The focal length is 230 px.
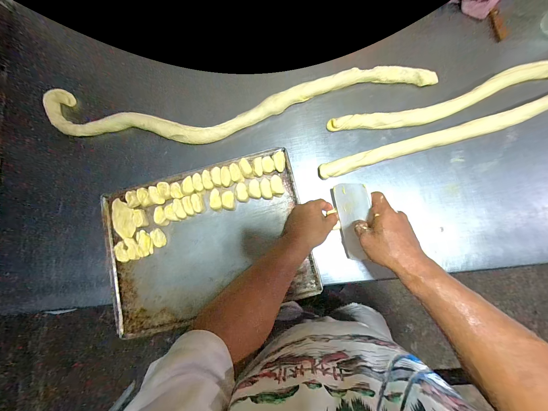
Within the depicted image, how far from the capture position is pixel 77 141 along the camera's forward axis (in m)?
0.58

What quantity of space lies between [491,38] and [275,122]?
21.15 inches

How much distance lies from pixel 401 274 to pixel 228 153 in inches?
16.77

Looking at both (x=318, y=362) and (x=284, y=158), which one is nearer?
(x=318, y=362)

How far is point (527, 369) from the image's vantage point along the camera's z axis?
0.24 m

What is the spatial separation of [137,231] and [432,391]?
0.57 meters

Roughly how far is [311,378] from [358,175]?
0.41m

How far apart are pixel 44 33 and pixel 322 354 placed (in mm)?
894

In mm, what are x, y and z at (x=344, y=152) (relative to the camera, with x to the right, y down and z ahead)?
(163, -125, 541)

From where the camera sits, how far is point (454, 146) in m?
0.51

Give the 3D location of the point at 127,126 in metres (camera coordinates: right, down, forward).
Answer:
(-0.363, -0.195, 0.573)

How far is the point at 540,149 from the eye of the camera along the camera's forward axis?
48.3 centimetres

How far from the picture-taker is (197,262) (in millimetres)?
520

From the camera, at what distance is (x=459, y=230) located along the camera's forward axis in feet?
1.62

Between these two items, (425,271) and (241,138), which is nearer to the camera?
(425,271)

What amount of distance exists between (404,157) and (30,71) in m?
0.91

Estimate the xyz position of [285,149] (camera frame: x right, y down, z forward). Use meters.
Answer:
(0.027, -0.130, 0.535)

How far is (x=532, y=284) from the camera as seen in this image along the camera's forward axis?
114.2cm

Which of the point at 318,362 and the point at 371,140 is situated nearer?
the point at 318,362

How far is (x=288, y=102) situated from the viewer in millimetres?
543

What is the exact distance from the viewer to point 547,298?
112.1 cm
